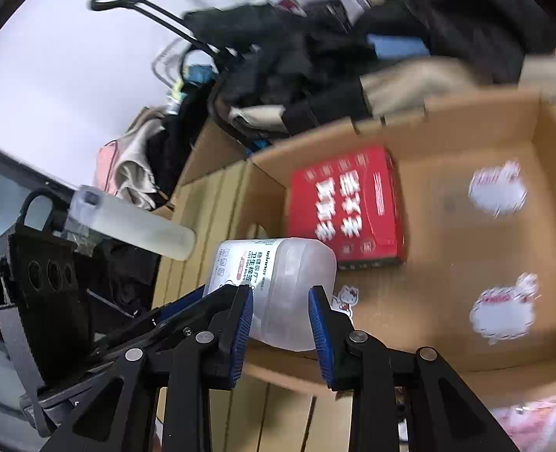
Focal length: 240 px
how far away is the spot at column 416, row 68 from the camera in this shot
Tell me briefly.
Looks like 213 millimetres.
At which pixel can you see any tub, and how far away, in mm?
column 283, row 281, 117 millimetres
Point to the box floor, then give the depth in mm.
column 457, row 258, 152 millimetres
